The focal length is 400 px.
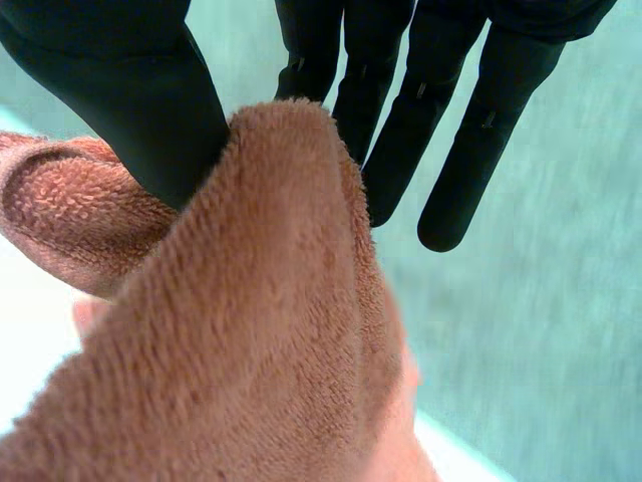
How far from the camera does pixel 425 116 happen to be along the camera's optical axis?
13.2 cm

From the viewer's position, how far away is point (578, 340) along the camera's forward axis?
0.50 metres

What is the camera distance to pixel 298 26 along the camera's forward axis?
0.12 metres

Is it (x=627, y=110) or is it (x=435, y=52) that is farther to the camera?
(x=627, y=110)

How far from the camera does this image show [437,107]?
5.25 inches

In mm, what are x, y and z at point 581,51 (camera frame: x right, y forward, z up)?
(316, 469, 223)

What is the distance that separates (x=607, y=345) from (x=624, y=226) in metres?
0.15

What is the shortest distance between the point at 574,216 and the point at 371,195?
1.509 feet

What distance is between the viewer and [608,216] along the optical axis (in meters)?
0.48

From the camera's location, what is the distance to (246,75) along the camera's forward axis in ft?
1.95

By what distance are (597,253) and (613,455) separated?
25.8 cm

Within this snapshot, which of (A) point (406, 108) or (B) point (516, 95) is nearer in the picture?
(B) point (516, 95)

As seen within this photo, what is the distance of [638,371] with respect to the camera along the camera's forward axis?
1.578 ft

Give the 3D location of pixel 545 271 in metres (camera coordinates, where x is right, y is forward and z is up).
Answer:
(0.291, 0.501, -0.043)

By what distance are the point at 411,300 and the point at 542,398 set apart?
0.682ft

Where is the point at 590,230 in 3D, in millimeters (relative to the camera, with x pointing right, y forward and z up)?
(336, 483, 9)

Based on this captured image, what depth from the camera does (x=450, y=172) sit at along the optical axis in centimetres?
12.4

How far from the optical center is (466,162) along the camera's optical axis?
12.1cm

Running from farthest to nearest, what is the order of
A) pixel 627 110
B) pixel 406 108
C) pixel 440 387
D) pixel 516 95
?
1. pixel 440 387
2. pixel 627 110
3. pixel 406 108
4. pixel 516 95

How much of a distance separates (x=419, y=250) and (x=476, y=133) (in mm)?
437

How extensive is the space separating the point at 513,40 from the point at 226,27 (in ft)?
1.95

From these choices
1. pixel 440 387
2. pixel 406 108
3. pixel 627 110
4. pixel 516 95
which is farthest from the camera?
pixel 440 387

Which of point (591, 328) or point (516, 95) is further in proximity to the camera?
point (591, 328)
